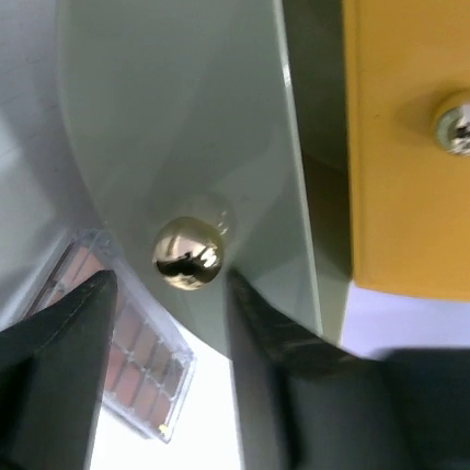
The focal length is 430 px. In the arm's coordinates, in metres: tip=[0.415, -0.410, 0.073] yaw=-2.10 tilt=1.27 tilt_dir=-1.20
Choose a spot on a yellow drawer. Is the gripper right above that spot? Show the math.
Yellow drawer: at (448, 226)
Spot straight below the gripper: (167, 281)
Error right in the image ≈ 0.089 m
Error up in the image ≈ 0.018 m
Image right, in the arm's axes = (cos(yaw), sin(yaw)) = (cos(-2.10), sin(-2.10)) = (-0.505, -0.863)
Image up, in the arm's axes = (-sin(yaw), cos(yaw)) = (0.863, -0.505)
Move = error right * image right + error up * image up = 0.089 * (-0.505, -0.863) + 0.018 * (0.863, -0.505) = (-0.029, -0.086) m
Target = tip + move = (0.415, -0.410) + (-0.029, -0.086) = (0.386, -0.496) m
Length of the move = sqrt((-0.029)^2 + (-0.086)^2) = 0.091 m
Lined up (within 0.02 m)? 0.091 >= 0.02, so no
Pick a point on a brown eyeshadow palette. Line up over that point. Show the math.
Brown eyeshadow palette: at (151, 359)
Spot straight below the gripper: (167, 281)
Error right in the image ≈ 0.067 m, ignoring height (the point only appears left of the landing spot because of the viewpoint)
Error up in the image ≈ -0.056 m
Image right, in the arm's axes = (cos(yaw), sin(yaw)) = (cos(-2.10), sin(-2.10)) = (-0.505, -0.863)
Image up, in the arm's axes = (-sin(yaw), cos(yaw)) = (0.863, -0.505)
Move = error right * image right + error up * image up = 0.067 * (-0.505, -0.863) + (-0.056) * (0.863, -0.505) = (-0.082, -0.030) m
Target = tip + move = (0.415, -0.410) + (-0.082, -0.030) = (0.333, -0.440) m
Length of the move = sqrt((-0.082)^2 + (-0.030)^2) = 0.087 m
Lined up to begin with (within 0.02 m)? 0.087 >= 0.02, so no
